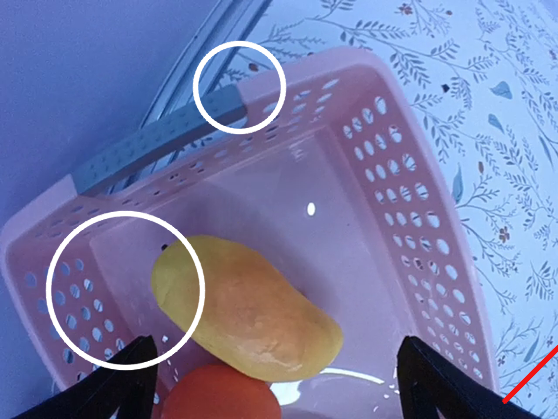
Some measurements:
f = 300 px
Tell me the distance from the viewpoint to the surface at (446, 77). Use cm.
20.6cm
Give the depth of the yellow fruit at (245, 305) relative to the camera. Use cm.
13.6cm
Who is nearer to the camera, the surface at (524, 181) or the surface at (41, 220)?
the surface at (41, 220)
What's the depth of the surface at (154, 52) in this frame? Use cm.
19.2cm
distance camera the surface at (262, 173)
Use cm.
19.2cm
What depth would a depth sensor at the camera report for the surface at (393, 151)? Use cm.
13.6cm
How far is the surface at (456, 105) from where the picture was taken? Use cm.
20.6cm
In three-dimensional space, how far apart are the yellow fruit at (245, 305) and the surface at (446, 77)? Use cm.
23.2cm
